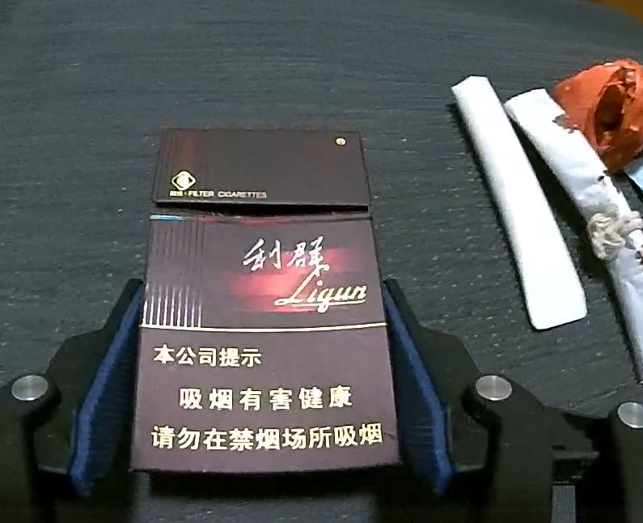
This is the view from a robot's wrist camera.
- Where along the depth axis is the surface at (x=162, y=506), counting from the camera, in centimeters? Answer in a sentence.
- The surface at (x=162, y=506) appears at a camera distance of 10.8 centimeters.
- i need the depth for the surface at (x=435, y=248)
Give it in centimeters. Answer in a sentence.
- The surface at (x=435, y=248) has a depth from the camera of 15.3 centimeters.
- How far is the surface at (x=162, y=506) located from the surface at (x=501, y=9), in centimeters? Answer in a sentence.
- Between the surface at (x=162, y=506) and the surface at (x=501, y=9), the distance is 26.2 centimeters.
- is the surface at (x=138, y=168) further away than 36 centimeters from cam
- no
